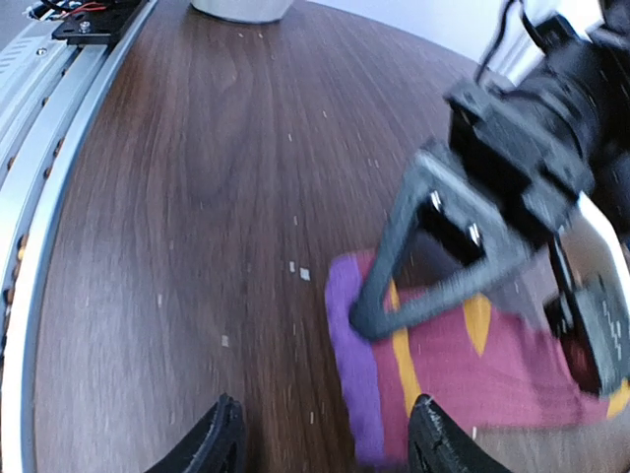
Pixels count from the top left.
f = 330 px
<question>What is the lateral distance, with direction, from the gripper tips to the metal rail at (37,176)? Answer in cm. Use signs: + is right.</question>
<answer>-15.6</answer>
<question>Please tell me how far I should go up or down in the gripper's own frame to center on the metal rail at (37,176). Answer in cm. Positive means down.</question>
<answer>-6.2</answer>
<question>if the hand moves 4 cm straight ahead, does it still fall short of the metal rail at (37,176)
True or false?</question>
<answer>true</answer>
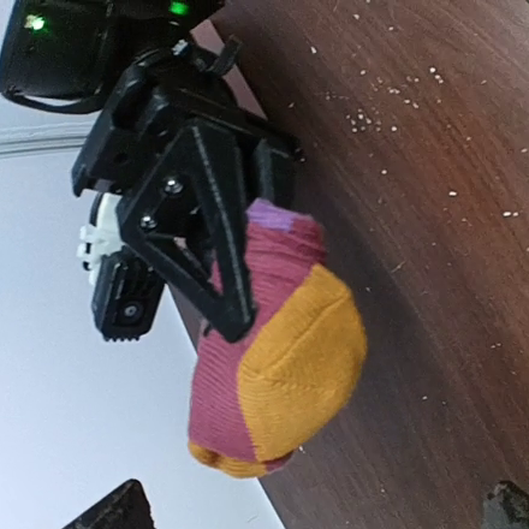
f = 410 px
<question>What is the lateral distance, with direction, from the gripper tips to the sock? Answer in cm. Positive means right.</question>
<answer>-1.4</answer>
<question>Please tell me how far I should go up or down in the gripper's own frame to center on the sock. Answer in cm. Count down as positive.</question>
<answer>-1.1</answer>
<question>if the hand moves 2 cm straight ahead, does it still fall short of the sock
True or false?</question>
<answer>true</answer>
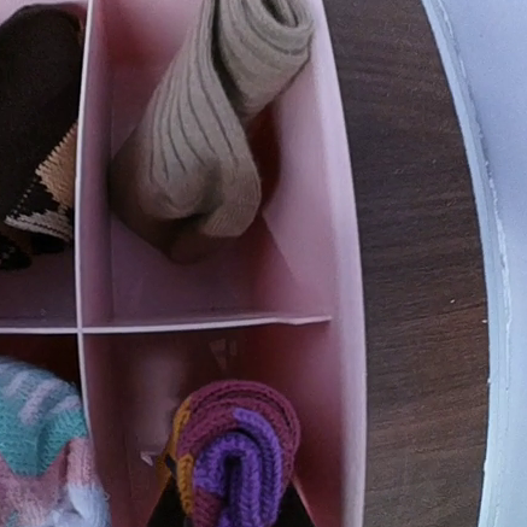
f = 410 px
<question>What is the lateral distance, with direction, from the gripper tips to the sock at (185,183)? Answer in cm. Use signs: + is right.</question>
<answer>-1.3</answer>
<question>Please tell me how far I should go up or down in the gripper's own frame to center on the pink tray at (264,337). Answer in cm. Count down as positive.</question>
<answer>-0.3</answer>
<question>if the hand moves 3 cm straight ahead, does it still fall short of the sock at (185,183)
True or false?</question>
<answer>true</answer>
